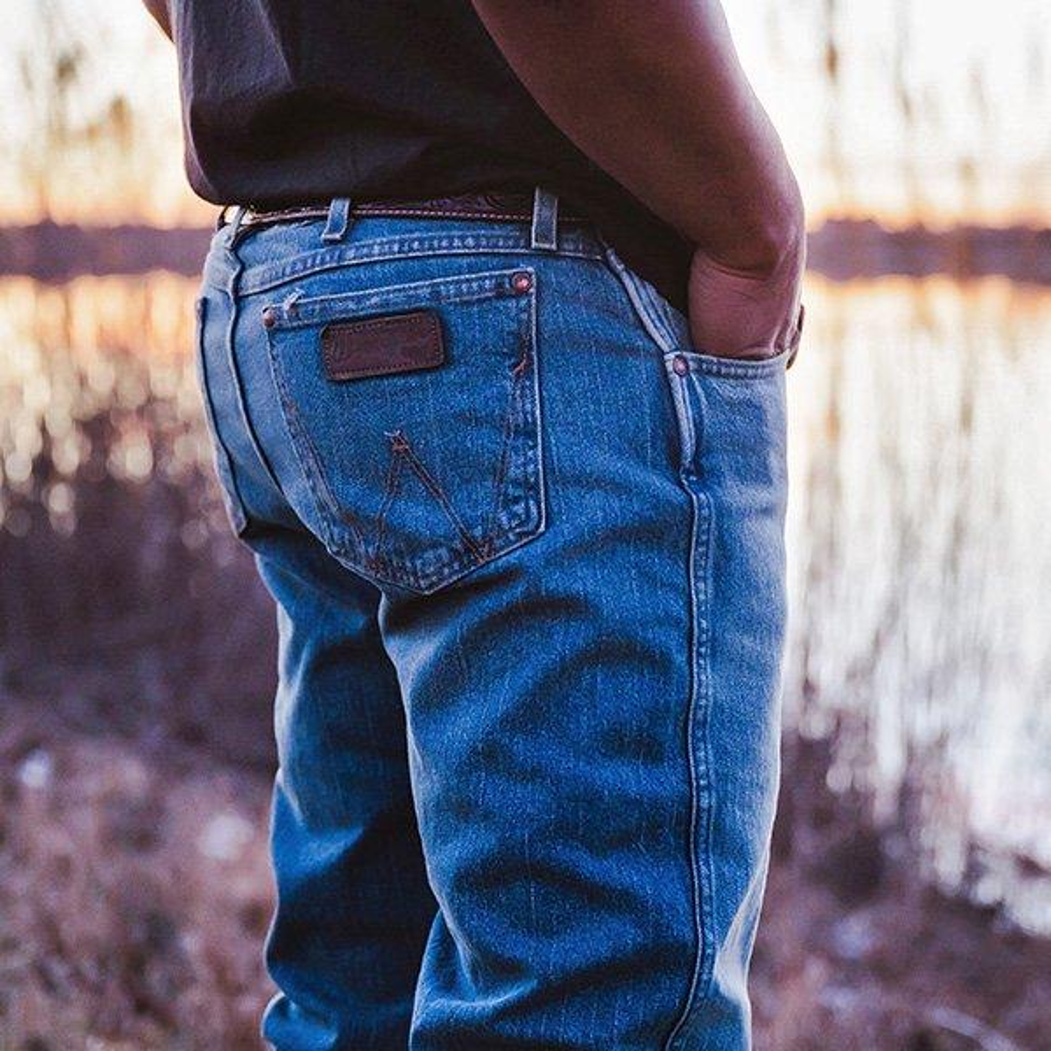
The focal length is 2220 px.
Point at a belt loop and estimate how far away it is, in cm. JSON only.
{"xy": [545, 221], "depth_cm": 140.4}
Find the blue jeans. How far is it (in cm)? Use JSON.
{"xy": [501, 636], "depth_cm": 138.5}
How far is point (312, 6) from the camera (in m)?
1.411
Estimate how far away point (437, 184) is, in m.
1.414
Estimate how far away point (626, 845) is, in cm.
137.7
